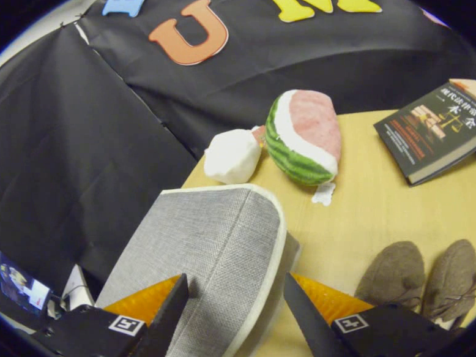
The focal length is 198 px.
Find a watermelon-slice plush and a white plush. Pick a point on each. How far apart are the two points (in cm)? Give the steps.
Watermelon-slice plush: pixel (306, 138), depth ≈ 30.8 cm
White plush: pixel (231, 155), depth ≈ 43.5 cm
Gap across the image ≈ 13.1 cm
Depth gap = 43.5 − 30.8 = 12.7 cm
Distance = √(gap across the image² + depth gap²) = √(13.1² + 12.7²) = 18.2 cm
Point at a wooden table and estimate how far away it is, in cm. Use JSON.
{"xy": [382, 211], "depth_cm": 25.3}
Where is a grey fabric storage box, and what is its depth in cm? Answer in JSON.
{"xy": [212, 255], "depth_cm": 15.9}
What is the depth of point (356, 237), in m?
0.253
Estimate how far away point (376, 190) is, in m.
0.285
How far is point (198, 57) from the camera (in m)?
0.559
